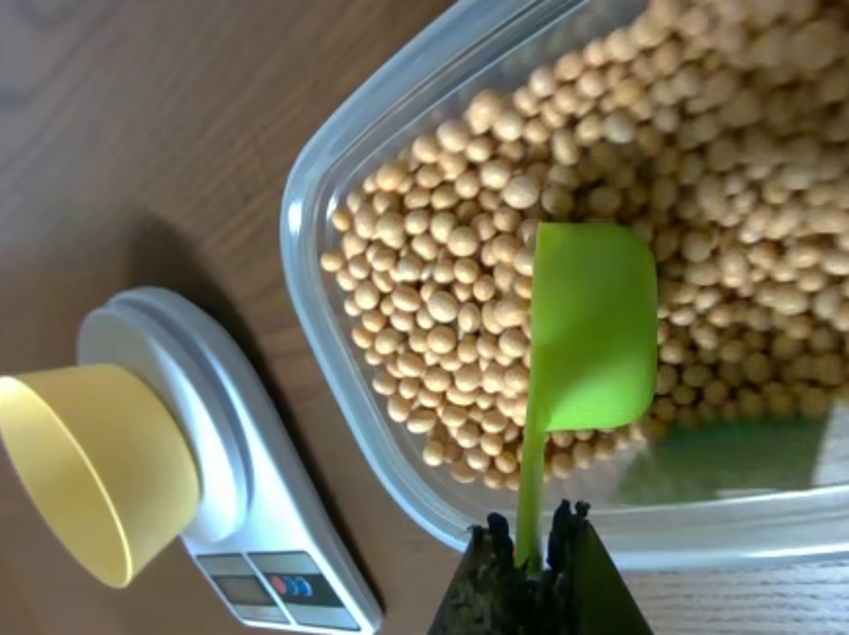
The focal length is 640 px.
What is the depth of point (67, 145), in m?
0.362
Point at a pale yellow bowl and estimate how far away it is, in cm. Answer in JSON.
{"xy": [87, 426], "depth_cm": 28.1}
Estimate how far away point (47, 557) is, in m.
0.728
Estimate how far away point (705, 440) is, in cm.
15.2
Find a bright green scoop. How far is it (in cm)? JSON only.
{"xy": [591, 313], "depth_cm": 11.4}
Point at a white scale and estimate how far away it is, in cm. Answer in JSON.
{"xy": [261, 544], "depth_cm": 35.0}
